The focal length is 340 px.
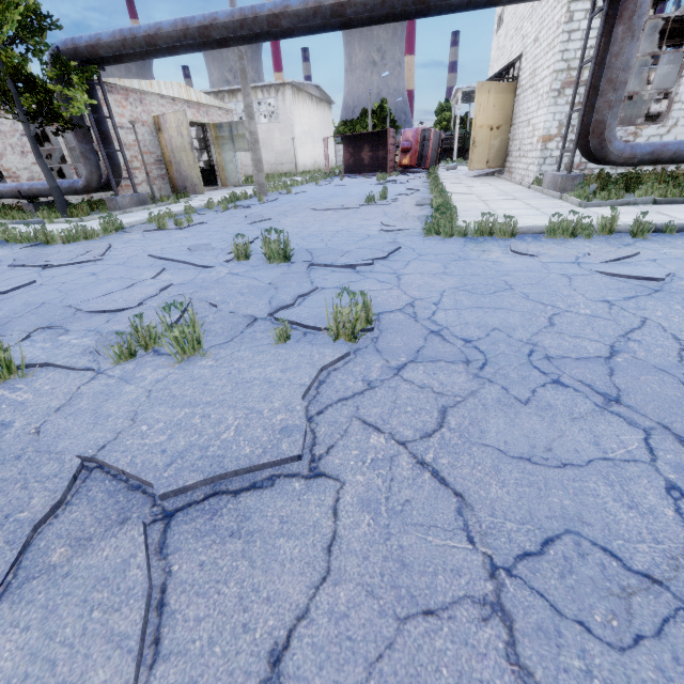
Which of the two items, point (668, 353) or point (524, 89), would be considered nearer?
point (668, 353)

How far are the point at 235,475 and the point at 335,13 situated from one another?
1228cm

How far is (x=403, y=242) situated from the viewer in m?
6.13

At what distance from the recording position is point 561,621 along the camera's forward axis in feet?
3.68

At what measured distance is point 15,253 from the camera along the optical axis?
7.33 metres

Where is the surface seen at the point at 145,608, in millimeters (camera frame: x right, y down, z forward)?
(-678, 922, 1183)

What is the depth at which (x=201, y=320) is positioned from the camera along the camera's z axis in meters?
3.40

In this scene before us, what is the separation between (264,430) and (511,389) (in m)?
1.57

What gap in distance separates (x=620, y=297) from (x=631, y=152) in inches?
355

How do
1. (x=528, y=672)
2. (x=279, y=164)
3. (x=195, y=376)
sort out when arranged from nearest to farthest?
(x=528, y=672) → (x=195, y=376) → (x=279, y=164)

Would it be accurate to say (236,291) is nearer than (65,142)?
Yes

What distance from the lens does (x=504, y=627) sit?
1.12 metres

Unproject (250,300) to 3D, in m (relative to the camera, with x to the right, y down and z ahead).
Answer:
(-1.05, -0.47, 3.91)

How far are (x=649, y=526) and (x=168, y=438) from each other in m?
2.27

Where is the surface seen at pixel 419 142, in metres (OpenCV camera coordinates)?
(6.52, -16.76, 28.77)

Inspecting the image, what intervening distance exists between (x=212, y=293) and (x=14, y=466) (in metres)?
2.59

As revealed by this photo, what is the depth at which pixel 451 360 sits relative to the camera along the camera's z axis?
256 cm

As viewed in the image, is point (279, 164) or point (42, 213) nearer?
point (42, 213)

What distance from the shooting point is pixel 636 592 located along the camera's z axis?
1.18 m

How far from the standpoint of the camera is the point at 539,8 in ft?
47.0

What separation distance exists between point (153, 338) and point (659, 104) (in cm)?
5915

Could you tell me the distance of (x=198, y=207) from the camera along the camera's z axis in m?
12.8

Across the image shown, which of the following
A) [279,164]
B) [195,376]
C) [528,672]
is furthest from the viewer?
[279,164]
